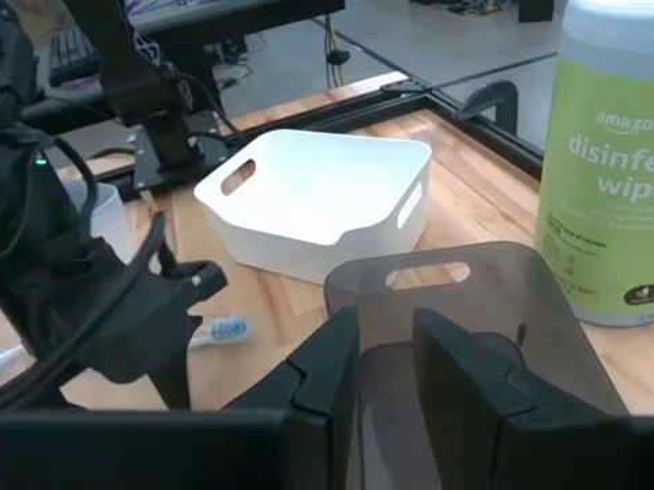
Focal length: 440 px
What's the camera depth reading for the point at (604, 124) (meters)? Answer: 0.231 metres
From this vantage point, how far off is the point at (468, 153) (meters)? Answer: 0.536 metres
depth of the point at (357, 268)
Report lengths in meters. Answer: 0.294 metres
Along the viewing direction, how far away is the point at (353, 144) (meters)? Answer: 0.446 metres
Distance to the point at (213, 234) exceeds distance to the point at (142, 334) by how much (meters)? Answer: 0.282 metres
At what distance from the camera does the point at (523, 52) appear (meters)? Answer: 3.141 metres
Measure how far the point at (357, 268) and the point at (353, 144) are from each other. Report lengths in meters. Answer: 0.192 metres
